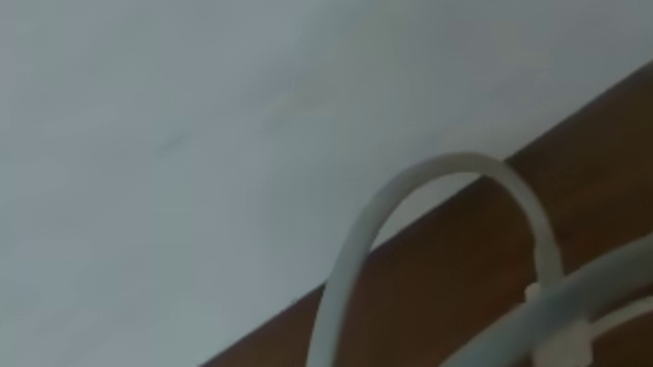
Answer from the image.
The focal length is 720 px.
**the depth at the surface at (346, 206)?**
Depth: 0.349 metres.

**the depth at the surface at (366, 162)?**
Depth: 0.336 metres.

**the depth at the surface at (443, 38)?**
Depth: 0.310 metres.

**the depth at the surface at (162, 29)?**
Depth: 0.252 metres.

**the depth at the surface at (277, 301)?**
Depth: 0.371 metres.

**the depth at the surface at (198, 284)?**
Depth: 0.338 metres.

